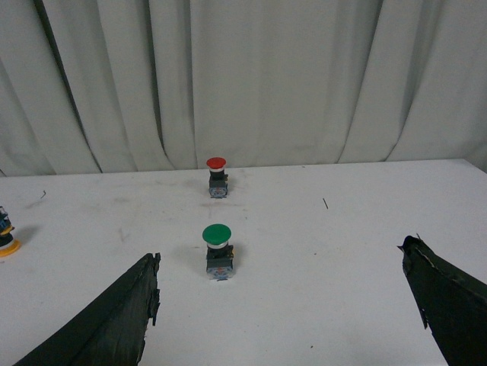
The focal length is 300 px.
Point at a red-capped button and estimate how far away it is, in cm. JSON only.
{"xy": [215, 163], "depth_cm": 58.4}
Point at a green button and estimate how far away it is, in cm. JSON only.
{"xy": [217, 234], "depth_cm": 40.1}
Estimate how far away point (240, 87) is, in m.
0.602
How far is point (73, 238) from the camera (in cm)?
51.9
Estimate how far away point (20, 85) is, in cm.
58.1
